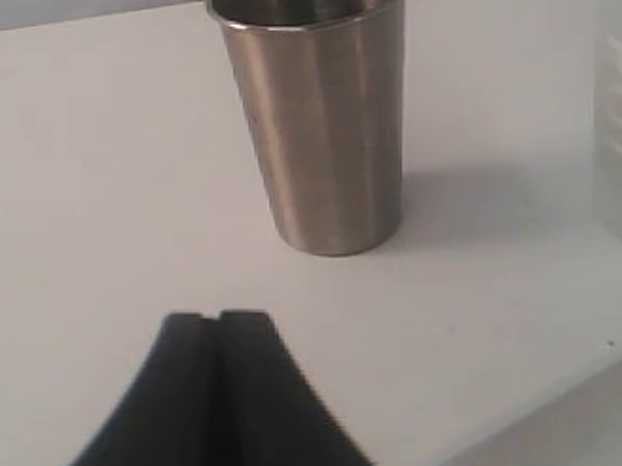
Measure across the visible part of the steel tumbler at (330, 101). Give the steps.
Real size ≈ 7.1 cm
Edges: (240, 98), (401, 105)
Apparent size = √((401 - 240)² + (105 - 98)²) = 161 px
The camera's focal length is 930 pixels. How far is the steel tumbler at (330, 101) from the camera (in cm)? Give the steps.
Depth = focal length × real size / apparent size = 930 × 7.1 / 161 = 41.0 cm
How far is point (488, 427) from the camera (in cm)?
34.4
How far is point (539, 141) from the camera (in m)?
0.50
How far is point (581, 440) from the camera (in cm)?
33.3
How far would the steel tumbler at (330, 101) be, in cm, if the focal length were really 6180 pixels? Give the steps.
Depth = focal length × real size / apparent size = 6180 × 7.1 / 161 = 272.5 cm
